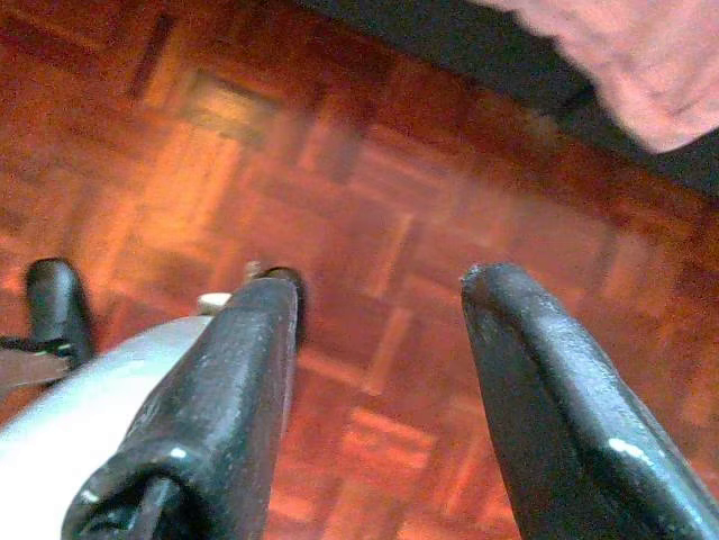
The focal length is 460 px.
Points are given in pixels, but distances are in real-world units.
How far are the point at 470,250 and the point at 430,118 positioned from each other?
0.204m

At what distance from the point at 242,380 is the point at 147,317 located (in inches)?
25.14

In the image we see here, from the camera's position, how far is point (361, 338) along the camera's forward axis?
665 millimetres

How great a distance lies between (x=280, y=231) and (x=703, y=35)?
510mm

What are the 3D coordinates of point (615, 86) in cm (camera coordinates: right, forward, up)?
(25.4, 43.4, 17.4)

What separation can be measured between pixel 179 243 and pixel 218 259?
0.059 meters

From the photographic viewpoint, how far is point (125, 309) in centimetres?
63.0

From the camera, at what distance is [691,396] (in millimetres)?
710

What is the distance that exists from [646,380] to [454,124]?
1.655 feet

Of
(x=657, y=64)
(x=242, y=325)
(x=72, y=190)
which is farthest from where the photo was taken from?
(x=72, y=190)

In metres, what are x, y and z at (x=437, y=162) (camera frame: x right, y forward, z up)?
(0.122, 0.665, 0.151)

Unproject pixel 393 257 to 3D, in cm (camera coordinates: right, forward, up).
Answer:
(5.6, 66.6, 1.2)

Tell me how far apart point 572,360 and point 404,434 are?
0.658 m

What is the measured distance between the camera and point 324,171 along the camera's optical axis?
2.144 feet

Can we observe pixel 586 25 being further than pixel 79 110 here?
No

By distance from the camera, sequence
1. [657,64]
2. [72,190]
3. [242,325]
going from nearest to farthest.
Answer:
[242,325] < [657,64] < [72,190]

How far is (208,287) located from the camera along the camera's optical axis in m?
0.642

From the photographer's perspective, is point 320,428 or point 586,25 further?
point 320,428

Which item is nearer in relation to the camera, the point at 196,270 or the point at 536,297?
the point at 536,297

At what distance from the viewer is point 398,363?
670 millimetres

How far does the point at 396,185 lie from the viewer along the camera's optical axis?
0.663 m

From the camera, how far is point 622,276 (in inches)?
27.33

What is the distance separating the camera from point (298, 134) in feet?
2.131
